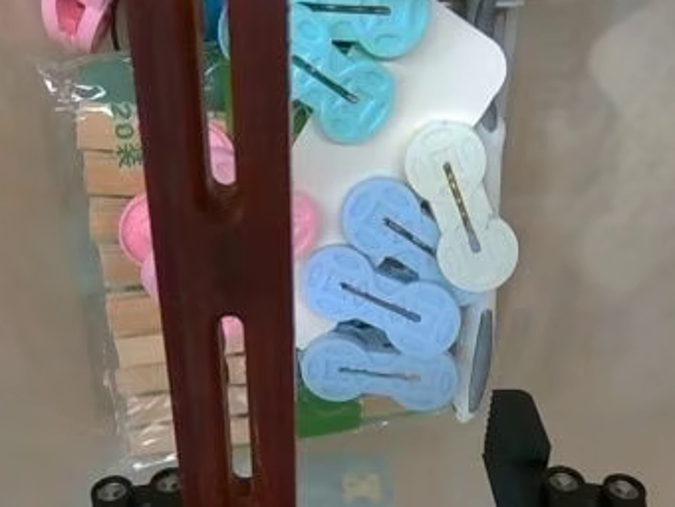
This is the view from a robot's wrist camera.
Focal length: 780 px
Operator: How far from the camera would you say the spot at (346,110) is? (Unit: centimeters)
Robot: 23.2
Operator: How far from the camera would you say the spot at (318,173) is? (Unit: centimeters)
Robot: 24.2
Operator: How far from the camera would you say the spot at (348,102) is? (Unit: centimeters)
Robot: 23.1
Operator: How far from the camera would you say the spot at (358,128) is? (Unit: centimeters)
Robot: 23.5
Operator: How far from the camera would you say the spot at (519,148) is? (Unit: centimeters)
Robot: 27.1
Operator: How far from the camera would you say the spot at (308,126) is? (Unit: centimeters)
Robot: 23.6
